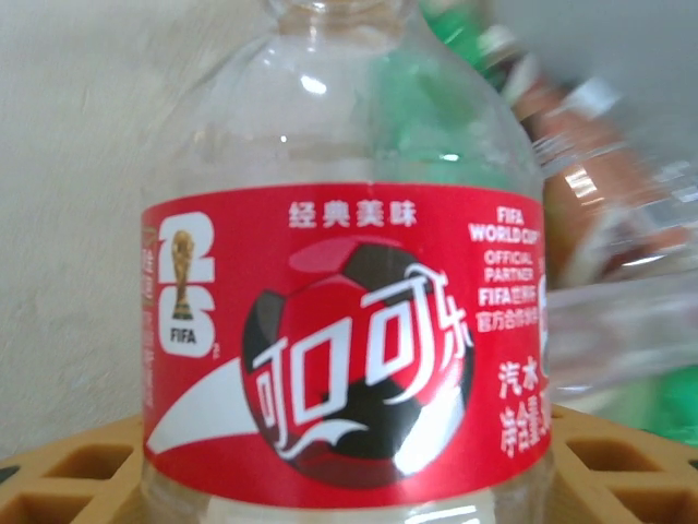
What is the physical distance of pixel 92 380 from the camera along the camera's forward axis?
0.525 feet

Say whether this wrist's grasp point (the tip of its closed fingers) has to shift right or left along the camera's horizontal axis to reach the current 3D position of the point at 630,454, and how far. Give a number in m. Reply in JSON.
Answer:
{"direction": "right", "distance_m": 0.042}

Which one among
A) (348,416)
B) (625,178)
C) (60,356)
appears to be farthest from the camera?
(625,178)

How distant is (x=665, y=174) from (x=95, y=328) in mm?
302

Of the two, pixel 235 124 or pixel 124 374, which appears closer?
pixel 235 124

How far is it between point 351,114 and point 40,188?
6.97 inches

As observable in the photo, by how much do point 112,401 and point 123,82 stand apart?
151 mm

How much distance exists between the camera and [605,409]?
215 mm

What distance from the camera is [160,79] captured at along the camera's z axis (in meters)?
0.215

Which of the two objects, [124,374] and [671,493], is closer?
[671,493]

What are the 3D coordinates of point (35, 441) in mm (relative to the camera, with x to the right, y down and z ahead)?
(-109, 64, 148)

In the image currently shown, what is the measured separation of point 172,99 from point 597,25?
0.231 metres

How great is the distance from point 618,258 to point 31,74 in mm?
281

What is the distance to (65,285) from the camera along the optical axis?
0.554 ft

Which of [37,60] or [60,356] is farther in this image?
[37,60]

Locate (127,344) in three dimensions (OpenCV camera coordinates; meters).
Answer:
(-0.086, 0.034, 0.168)

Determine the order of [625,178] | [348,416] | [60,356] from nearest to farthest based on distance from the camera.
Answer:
1. [348,416]
2. [60,356]
3. [625,178]

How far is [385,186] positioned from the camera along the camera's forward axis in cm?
5.5

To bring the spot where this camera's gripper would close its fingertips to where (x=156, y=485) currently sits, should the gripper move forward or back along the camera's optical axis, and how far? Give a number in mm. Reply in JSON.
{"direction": "back", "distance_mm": 35}

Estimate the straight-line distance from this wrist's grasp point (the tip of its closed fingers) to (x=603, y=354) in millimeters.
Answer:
129

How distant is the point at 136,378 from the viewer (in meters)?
0.164

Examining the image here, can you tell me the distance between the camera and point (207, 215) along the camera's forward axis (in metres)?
0.057

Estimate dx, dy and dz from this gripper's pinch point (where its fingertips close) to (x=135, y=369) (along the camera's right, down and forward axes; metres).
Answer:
(-0.083, 0.009, 0.072)

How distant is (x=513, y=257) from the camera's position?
62mm

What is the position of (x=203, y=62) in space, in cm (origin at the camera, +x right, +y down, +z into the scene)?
(-7.5, -10.5, 22.5)

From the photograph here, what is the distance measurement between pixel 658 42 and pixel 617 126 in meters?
0.045

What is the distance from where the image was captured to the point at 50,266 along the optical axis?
0.170 meters
